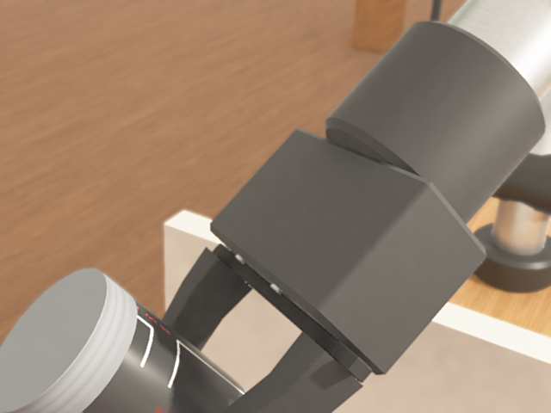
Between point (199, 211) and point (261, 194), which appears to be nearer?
point (261, 194)

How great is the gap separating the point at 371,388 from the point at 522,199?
362mm

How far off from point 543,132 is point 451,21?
0.191 feet

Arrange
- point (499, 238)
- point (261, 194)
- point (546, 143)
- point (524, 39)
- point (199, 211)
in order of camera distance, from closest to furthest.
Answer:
point (524, 39) < point (261, 194) < point (546, 143) < point (499, 238) < point (199, 211)

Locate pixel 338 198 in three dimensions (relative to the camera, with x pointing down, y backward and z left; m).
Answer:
(-0.003, -0.303, -0.024)

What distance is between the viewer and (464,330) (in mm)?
403

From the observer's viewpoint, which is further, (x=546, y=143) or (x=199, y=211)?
(x=199, y=211)

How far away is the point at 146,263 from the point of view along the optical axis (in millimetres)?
2075

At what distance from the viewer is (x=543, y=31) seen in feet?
1.029

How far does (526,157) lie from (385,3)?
2.994 metres

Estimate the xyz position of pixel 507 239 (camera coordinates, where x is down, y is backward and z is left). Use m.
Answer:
(0.032, -0.776, -0.223)

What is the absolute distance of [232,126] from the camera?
9.466 feet

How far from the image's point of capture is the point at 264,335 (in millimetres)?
474

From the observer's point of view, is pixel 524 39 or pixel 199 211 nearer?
pixel 524 39

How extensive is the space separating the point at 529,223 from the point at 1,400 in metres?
0.591

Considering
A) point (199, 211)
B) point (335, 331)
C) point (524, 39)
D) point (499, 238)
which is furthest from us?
point (199, 211)

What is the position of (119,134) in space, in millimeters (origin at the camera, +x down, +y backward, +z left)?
(-247, -2766, 536)

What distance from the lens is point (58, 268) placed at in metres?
2.035

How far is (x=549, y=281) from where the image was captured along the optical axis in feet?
2.568

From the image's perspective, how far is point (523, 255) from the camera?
2.545 ft

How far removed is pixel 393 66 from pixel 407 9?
4304mm

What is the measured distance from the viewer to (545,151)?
733mm
